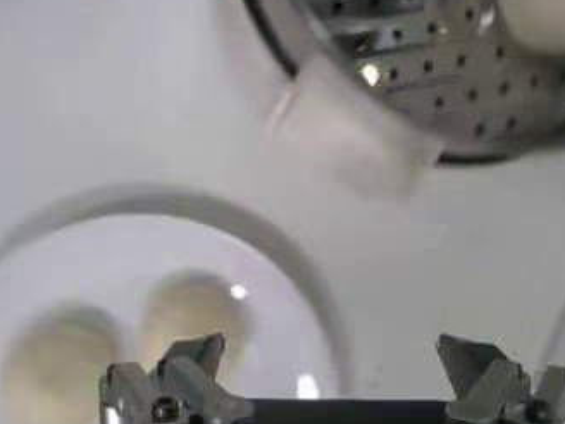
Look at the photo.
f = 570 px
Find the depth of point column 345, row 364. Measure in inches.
18.5
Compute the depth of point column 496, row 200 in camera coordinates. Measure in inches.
20.0
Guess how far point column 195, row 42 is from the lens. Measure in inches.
17.9
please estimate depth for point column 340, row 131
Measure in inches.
17.2
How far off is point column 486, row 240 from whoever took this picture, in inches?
19.9
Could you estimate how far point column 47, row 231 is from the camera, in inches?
16.9
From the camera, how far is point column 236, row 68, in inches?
18.1
